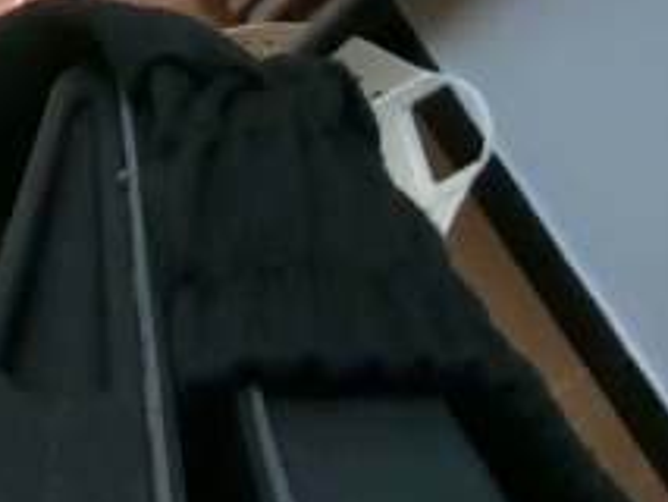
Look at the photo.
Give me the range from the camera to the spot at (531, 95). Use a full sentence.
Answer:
The distance between the lens and the spot at (531, 95) is 165.3 cm.
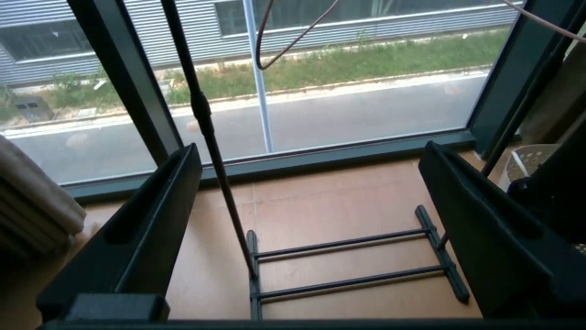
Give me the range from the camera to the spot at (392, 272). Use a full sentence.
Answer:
The distance between the lens and the spot at (392, 272) is 119.4 cm.
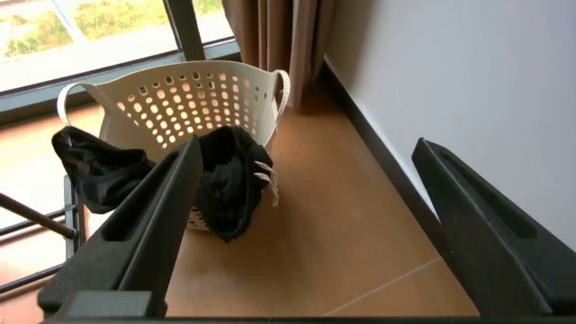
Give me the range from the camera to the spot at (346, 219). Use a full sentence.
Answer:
The distance between the lens and the spot at (346, 219) is 84.3 cm.
